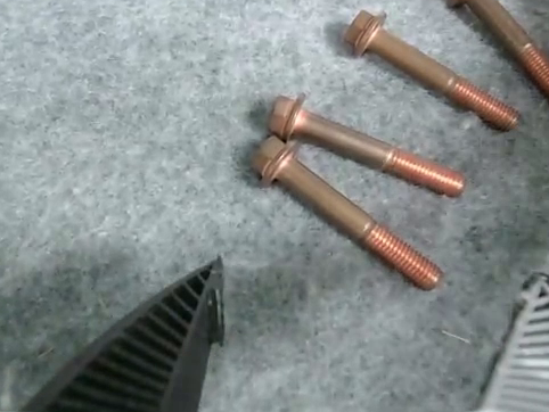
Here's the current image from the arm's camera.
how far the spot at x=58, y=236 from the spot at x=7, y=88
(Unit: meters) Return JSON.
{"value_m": 0.074}
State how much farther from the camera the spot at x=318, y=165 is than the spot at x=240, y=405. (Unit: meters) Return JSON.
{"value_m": 0.038}
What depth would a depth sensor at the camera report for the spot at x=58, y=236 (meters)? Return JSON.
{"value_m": 0.179}
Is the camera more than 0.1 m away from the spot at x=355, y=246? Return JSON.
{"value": true}
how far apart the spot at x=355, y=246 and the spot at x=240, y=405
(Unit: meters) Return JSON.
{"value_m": 0.066}
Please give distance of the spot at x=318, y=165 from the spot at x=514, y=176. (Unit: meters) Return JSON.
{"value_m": 0.075}
